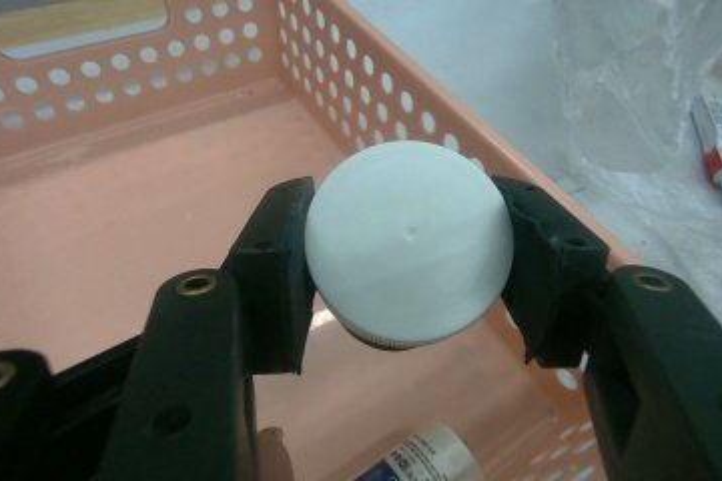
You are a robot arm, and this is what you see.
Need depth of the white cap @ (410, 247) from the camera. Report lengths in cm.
Around 7.7 cm.
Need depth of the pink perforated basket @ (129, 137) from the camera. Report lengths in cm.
Around 25.2 cm.
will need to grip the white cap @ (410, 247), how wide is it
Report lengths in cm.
I'd estimate 3.9 cm.
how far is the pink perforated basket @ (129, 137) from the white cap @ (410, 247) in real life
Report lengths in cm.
23.9 cm or so.
